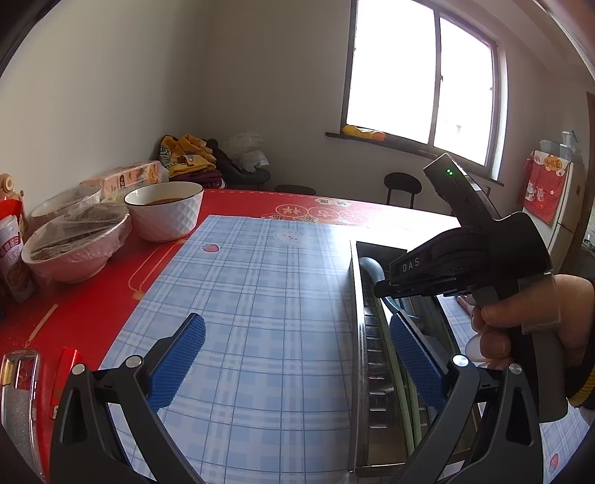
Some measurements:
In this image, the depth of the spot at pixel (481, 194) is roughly 11.4cm.
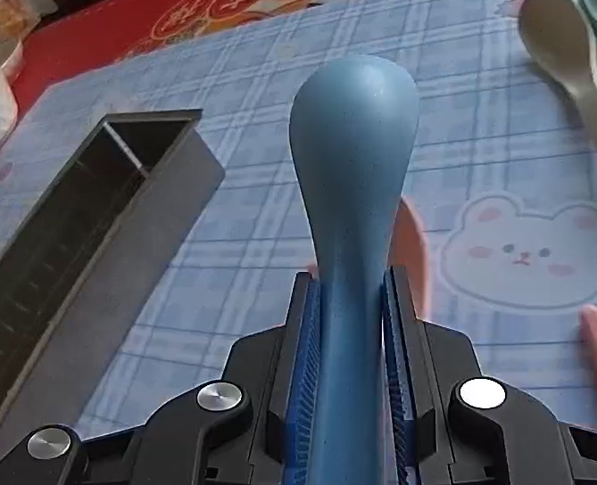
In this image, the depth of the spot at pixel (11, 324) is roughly 28.8cm.
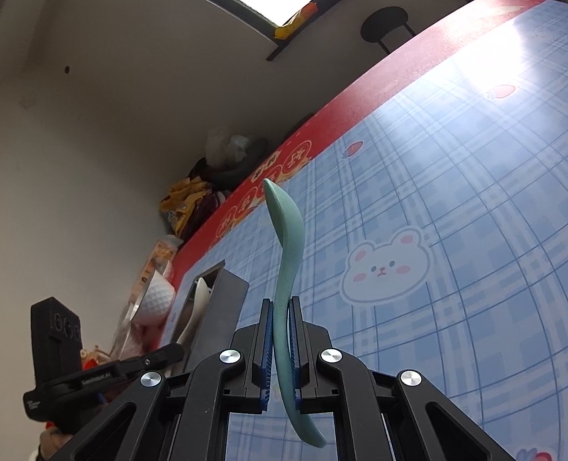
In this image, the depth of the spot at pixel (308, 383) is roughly 6.9cm.
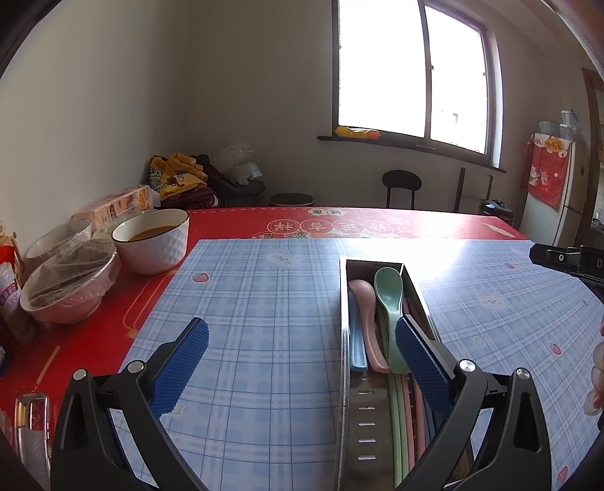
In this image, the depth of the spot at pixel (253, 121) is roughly 112.3cm.
